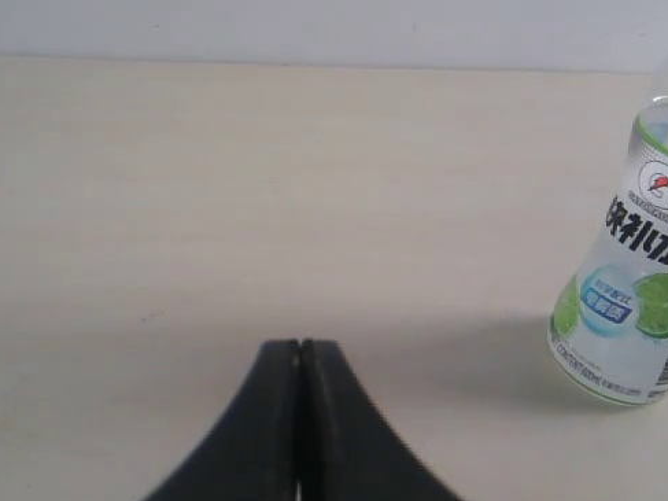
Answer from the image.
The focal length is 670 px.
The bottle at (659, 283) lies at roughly 317 mm from the camera.
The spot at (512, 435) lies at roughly 331 mm from the camera.
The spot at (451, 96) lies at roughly 636 mm from the camera.
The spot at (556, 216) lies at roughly 487 mm from the camera.
